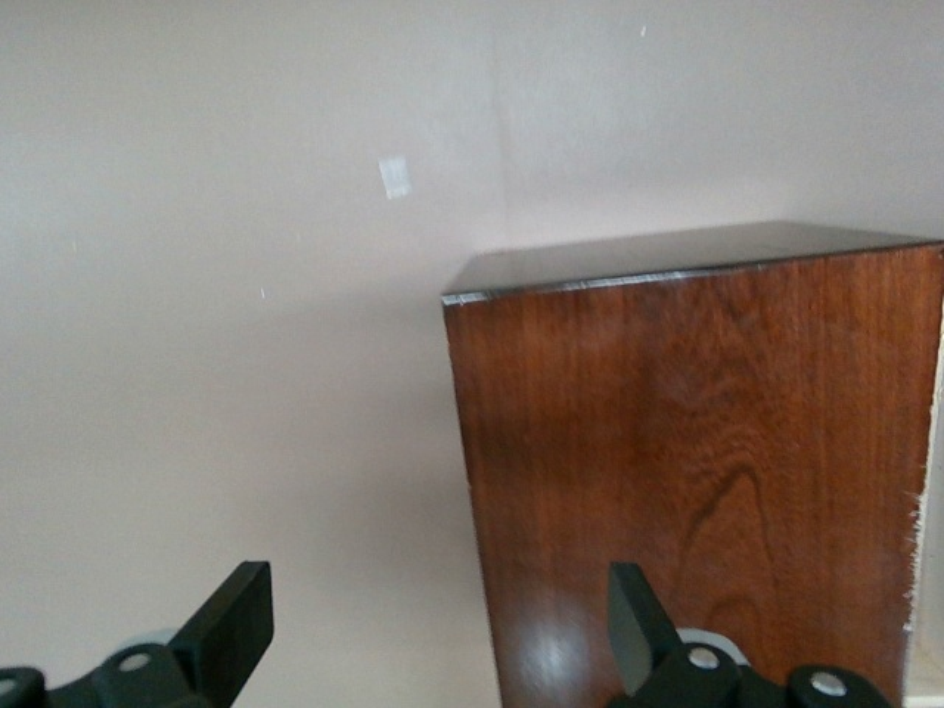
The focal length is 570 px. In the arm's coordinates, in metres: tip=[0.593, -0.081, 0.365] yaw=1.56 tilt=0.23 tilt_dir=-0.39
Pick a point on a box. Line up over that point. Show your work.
Box: pixel (693, 443)
Where the gripper would land: (482, 386)
Offset right in the picture ≈ 0.117 m
Offset up in the picture ≈ -0.033 m
Picture right, in the arm's axes = (cos(yaw), sin(yaw)) = (cos(1.56), sin(1.56)) = (0.011, 1.000)
Picture up, in the arm's axes = (-sin(yaw), cos(yaw)) = (-1.000, 0.011)
Move = offset right × picture right + offset up × picture up = 0.117 × (0.011, 1.000) + (-0.033) × (-1.000, 0.011) = (0.034, 0.117) m
New position = tip + move = (0.593, -0.081) + (0.034, 0.117) = (0.627, 0.036) m
Length of the move = √(0.034² + 0.117²) = 0.122 m
Lined up to begin with (within 0.02 m)? 0.122 ≥ 0.02, so no
